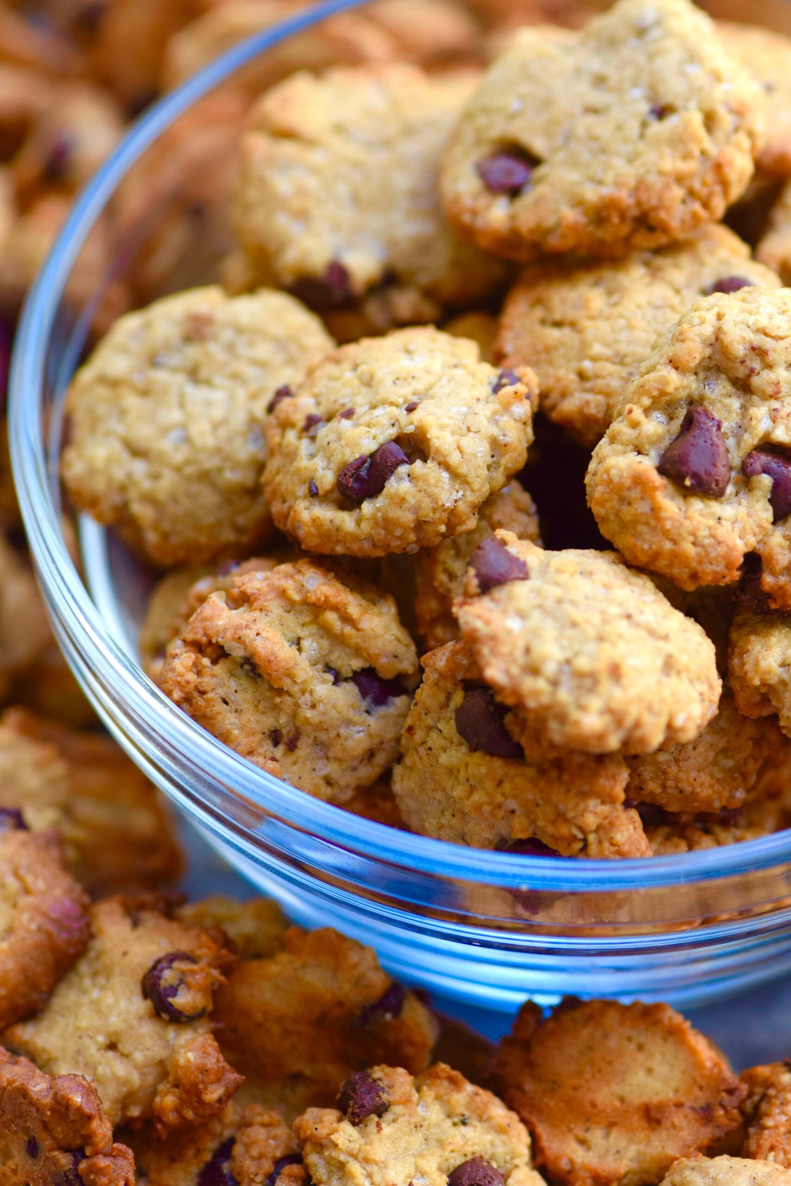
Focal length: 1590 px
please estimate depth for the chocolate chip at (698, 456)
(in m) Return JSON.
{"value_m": 0.187}
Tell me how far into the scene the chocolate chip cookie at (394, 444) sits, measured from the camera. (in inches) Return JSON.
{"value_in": 7.7}
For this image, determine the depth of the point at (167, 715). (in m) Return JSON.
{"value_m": 0.197}
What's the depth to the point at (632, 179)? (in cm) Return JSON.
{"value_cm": 20.7}
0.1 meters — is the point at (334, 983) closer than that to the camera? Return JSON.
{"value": false}
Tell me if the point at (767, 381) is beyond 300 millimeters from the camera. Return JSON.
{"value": false}
